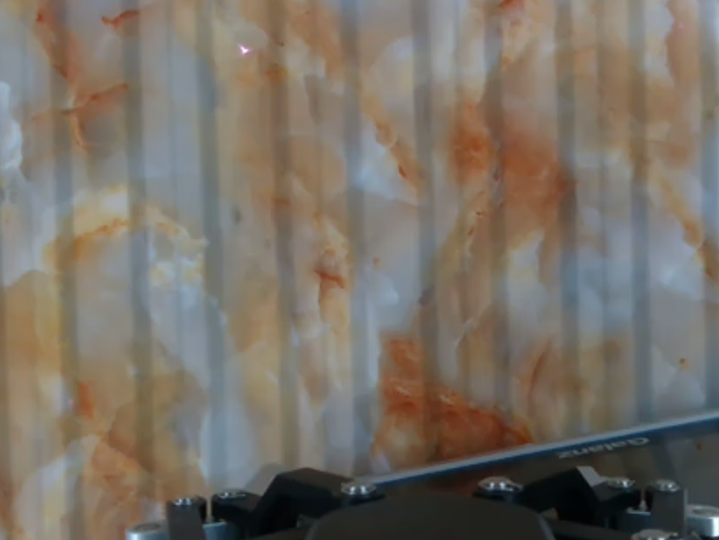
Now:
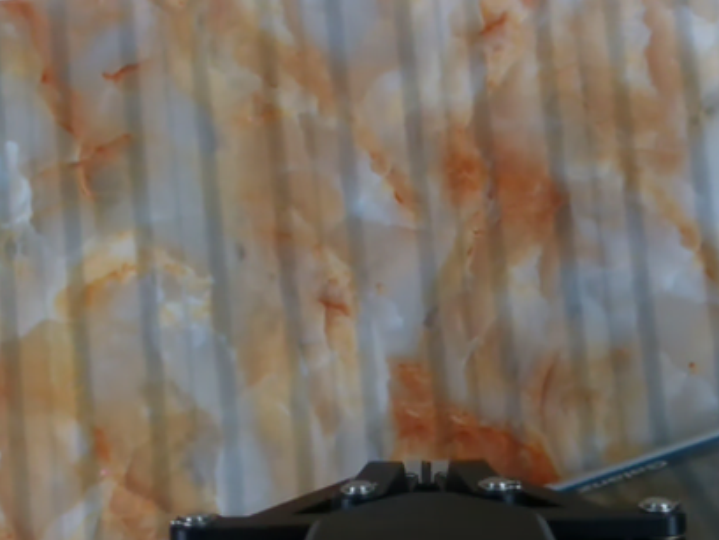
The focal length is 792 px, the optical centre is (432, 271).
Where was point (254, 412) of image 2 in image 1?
[242, 378]
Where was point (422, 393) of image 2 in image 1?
[413, 370]
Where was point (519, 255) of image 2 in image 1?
[520, 240]
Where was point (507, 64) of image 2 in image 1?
[523, 40]
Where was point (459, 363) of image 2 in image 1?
[452, 343]
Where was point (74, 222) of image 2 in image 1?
[66, 172]
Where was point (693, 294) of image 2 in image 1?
[691, 291]
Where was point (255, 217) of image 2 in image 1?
[254, 180]
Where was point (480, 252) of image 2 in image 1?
[481, 233]
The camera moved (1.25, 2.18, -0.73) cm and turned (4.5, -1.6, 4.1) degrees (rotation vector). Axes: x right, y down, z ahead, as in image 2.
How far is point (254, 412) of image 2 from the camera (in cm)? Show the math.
Match in image 1: (242, 378)
Lens distortion: small
With the camera's turn undone = (242, 378) rotated by (-4.5, 1.6, -4.1) degrees = (273, 454)
Shift in y = 454 - 412 = 42 px
Pixels from centre = 454 - 271 = 183 px
Depth = (focal length × move down - pixels from centre × move ahead) / shift = (792 × 2.18 - 183 × (-0.73)) / 42 = (1726.56 - (-133.59)) / 42 = 1860.15 / 42 = 44.3 cm
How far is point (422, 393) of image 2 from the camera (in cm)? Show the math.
Match in image 1: (413, 370)
Lens distortion: small
With the camera's turn undone = (413, 370) rotated by (-4.5, 1.6, -4.1) degrees = (444, 434)
Shift in y = 434 - 393 = 41 px
Pixels from centre = 434 - 271 = 163 px
Depth = (focal length × move down - pixels from centre × move ahead) / shift = (792 × 2.18 - 163 × (-0.73)) / 41 = (1726.56 - (-118.99)) / 41 = 1845.55 / 41 = 45.0 cm
